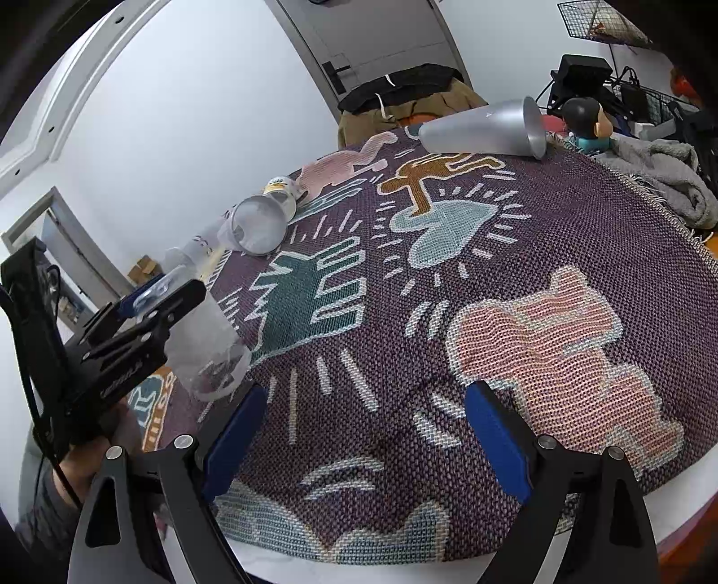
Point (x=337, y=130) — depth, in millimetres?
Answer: ~1463 millimetres
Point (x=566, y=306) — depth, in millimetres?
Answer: ~138 millimetres
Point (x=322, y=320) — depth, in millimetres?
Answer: ~224 millimetres
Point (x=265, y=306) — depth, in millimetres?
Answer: ~282 millimetres
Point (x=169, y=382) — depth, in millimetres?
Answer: ~272 millimetres
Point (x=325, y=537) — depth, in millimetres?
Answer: ~110 millimetres
